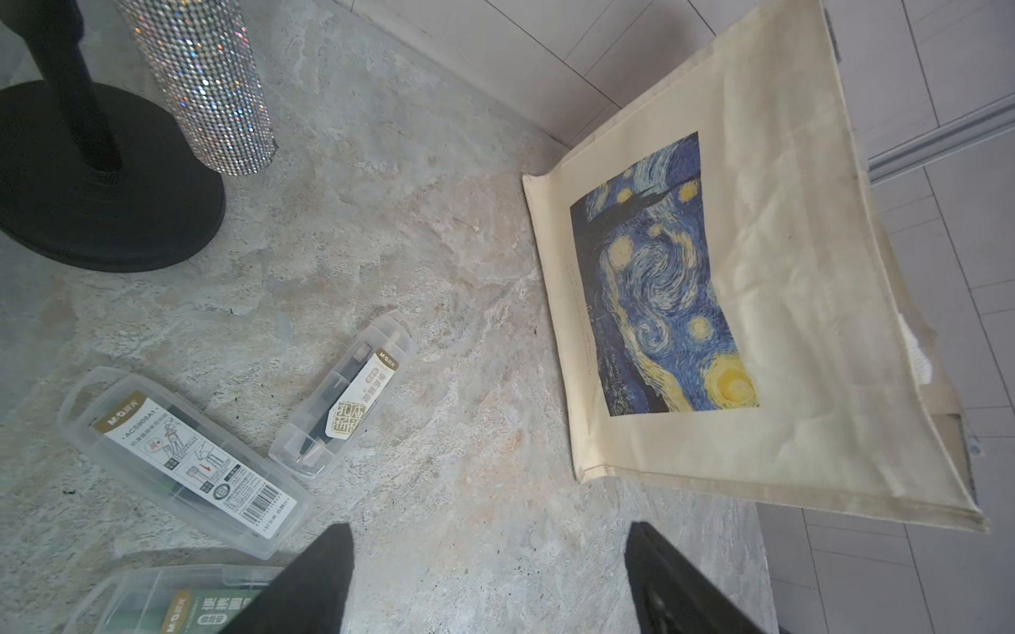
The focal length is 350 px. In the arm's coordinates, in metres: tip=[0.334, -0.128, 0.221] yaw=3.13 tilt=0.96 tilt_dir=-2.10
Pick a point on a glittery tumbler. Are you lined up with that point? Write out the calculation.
Glittery tumbler: pixel (192, 40)
Spot straight below the gripper: (324, 488)
Gap right in the image ~ -0.099 m
Gap up in the image ~ 0.156 m
Image right, in the arm's axes = (cos(yaw), sin(yaw)) = (cos(3.13), sin(3.13)) = (-1.000, 0.012)
Image up, in the arm's axes = (-sin(yaw), cos(yaw)) = (-0.012, -1.000)
Move = gap right * image right + gap up * image up = -0.099 * (-1.000, 0.012) + 0.156 * (-0.012, -1.000) = (0.097, -0.157) m
Goal = tip + move = (0.334, -0.128) + (0.097, -0.157) = (0.431, -0.285) m
Distance to move = sqrt(0.097**2 + (-0.157)**2) = 0.185 m
Lined up (within 0.02 m)? 0.185 >= 0.02, so no
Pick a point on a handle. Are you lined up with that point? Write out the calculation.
Handle: pixel (103, 375)
Spot straight below the gripper: (324, 488)
Gap right in the image ~ -0.128 m
Gap up in the image ~ 0.063 m
Image right, in the arm's axes = (cos(yaw), sin(yaw)) = (cos(3.13), sin(3.13)) = (-1.000, 0.012)
Image up, in the arm's axes = (-sin(yaw), cos(yaw)) = (-0.012, -1.000)
Move = gap right * image right + gap up * image up = -0.128 * (-1.000, 0.012) + 0.063 * (-0.012, -1.000) = (0.127, -0.065) m
Goal = tip + move = (0.334, -0.128) + (0.127, -0.065) = (0.461, -0.193) m
Distance to move = sqrt(0.127**2 + (-0.065)**2) = 0.143 m
Lined up (within 0.02 m)? 0.143 >= 0.02, so no
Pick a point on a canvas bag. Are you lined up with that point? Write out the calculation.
Canvas bag: pixel (756, 379)
Spot straight below the gripper: (324, 488)
Gap right in the image ~ 0.246 m
Gap up in the image ~ 0.071 m
Image right, in the arm's axes = (cos(yaw), sin(yaw)) = (cos(3.13), sin(3.13)) = (-1.000, 0.012)
Image up, in the arm's axes = (-sin(yaw), cos(yaw)) = (-0.012, -1.000)
Move = gap right * image right + gap up * image up = 0.246 * (-1.000, 0.012) + 0.071 * (-0.012, -1.000) = (-0.247, -0.068) m
Goal = tip + move = (0.334, -0.128) + (-0.247, -0.068) = (0.087, -0.196) m
Distance to move = sqrt((-0.247)**2 + (-0.068)**2) = 0.256 m
Lined up (within 0.02 m)? 0.256 >= 0.02, so no
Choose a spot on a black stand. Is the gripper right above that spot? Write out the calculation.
Black stand: pixel (111, 199)
Spot straight below the gripper: (324, 488)
Gap right in the image ~ -0.145 m
Gap up in the image ~ 0.157 m
Image right, in the arm's axes = (cos(yaw), sin(yaw)) = (cos(3.13), sin(3.13)) = (-1.000, 0.012)
Image up, in the arm's axes = (-sin(yaw), cos(yaw)) = (-0.012, -1.000)
Move = gap right * image right + gap up * image up = -0.145 * (-1.000, 0.012) + 0.157 * (-0.012, -1.000) = (0.143, -0.159) m
Goal = tip + move = (0.334, -0.128) + (0.143, -0.159) = (0.477, -0.287) m
Distance to move = sqrt(0.143**2 + (-0.159)**2) = 0.214 m
Lined up (within 0.02 m)? 0.214 >= 0.02, so no
